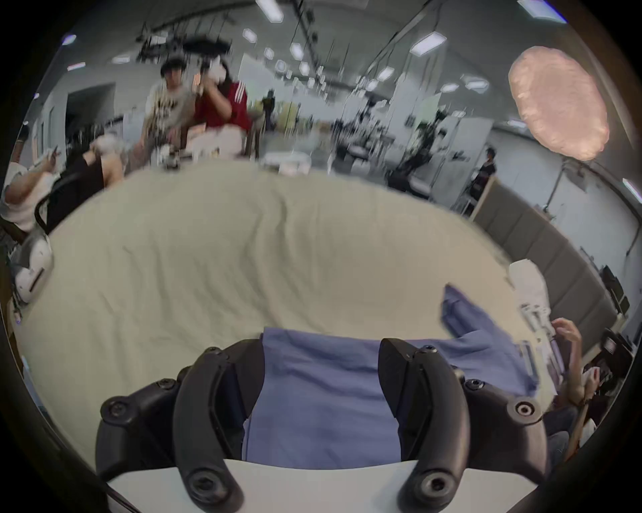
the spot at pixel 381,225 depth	55cm
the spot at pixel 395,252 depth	44cm
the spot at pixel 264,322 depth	23cm
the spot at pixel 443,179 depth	269cm
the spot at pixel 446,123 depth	254cm
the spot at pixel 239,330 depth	21cm
